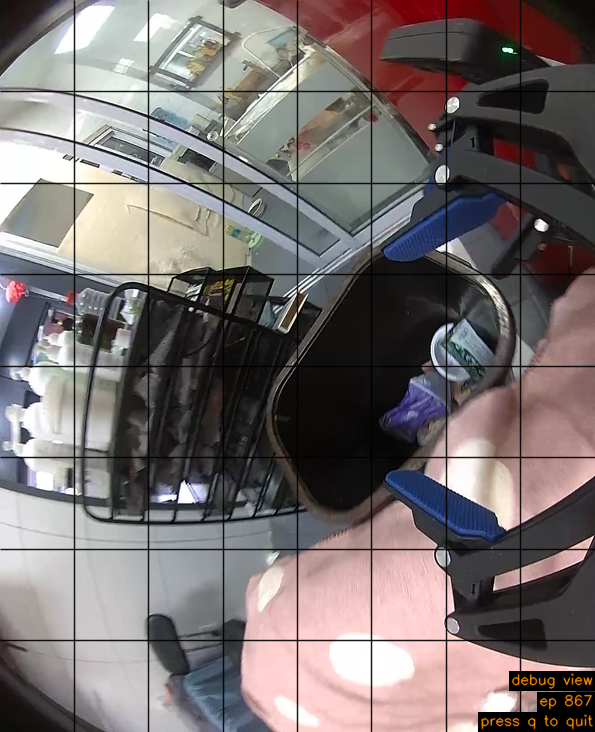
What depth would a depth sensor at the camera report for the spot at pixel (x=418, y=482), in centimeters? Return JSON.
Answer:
{"value_cm": 9.8}
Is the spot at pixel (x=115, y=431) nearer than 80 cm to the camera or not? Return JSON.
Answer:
{"value": true}
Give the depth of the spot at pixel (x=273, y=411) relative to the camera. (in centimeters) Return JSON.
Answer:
{"value_cm": 37.7}
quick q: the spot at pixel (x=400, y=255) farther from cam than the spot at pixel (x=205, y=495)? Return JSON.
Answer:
{"value": false}
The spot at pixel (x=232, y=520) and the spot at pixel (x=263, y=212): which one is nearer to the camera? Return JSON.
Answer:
{"value": "spot at pixel (x=232, y=520)"}
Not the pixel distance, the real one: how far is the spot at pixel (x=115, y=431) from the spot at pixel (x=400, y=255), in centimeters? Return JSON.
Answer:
{"value_cm": 51.7}
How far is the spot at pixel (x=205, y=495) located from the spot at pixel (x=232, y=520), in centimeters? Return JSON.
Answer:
{"value_cm": 10.1}
